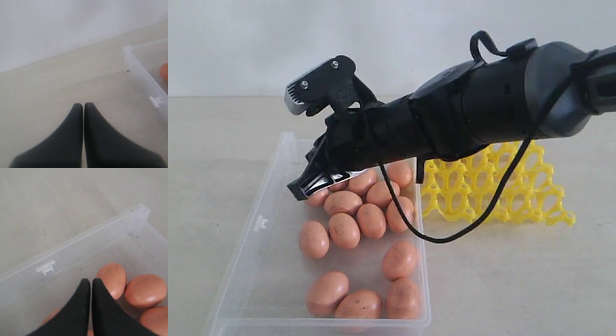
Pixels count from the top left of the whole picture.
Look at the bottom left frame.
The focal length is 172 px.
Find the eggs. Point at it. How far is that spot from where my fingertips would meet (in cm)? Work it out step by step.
Where the fingertips would meet: pixel (91, 290), depth ≈ 12.0 cm
Eggs: pixel (145, 290), depth ≈ 22.5 cm
Ahead = object depth - fingertip depth = 22.5 - 12.0 = 10.5 cm
Right of the fingertips ≈ 7.0 cm
Down from the fingertips ≈ 2.7 cm
Distance = √(ahead² + right² + down²) = √(10.5² + 7.0² + 2.7²) = 12.9 cm
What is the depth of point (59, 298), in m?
0.262
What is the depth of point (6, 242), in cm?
32.0
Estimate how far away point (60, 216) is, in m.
0.360
